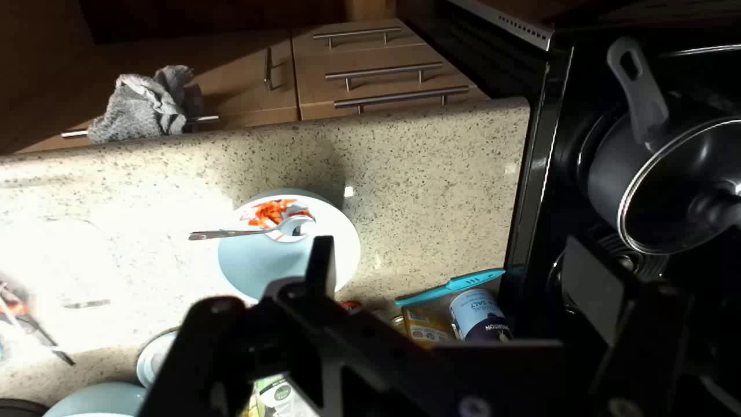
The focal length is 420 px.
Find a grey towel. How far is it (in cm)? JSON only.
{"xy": [153, 103], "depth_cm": 55.8}
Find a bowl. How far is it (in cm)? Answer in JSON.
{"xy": [261, 259], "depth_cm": 60.1}
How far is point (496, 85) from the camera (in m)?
0.662
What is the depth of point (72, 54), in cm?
97.0
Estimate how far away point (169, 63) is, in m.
0.935
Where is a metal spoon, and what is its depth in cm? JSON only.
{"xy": [289, 227], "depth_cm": 58.5}
